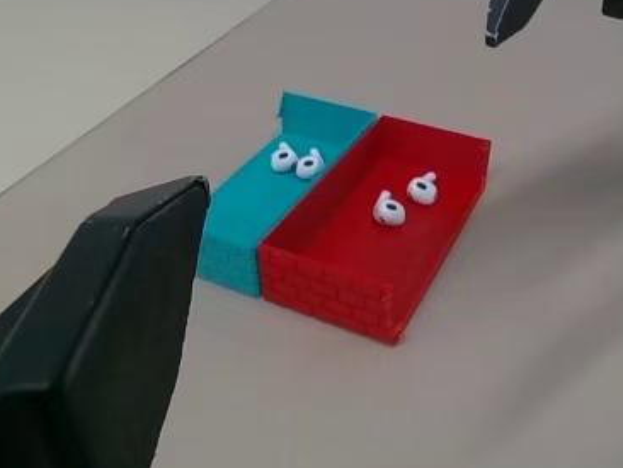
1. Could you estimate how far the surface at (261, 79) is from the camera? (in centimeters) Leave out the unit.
52.3
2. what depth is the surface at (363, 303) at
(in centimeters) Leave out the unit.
30.3
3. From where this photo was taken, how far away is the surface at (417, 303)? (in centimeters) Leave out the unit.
32.4
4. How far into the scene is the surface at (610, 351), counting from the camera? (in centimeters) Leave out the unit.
29.9
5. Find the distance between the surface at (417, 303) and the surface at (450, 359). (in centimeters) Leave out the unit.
3.3
